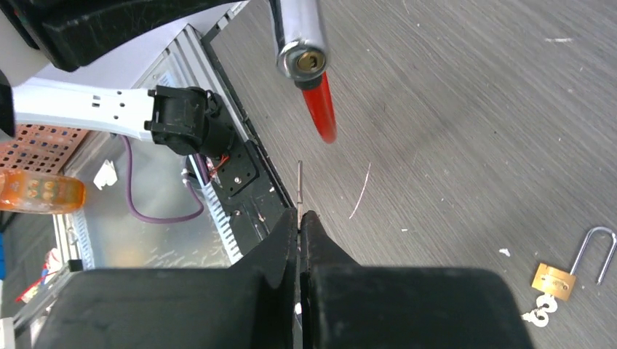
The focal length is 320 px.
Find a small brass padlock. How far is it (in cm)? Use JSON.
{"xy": [554, 281], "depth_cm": 29.9}
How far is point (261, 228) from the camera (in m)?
0.48
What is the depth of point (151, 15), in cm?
15.5
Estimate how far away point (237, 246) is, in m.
0.50
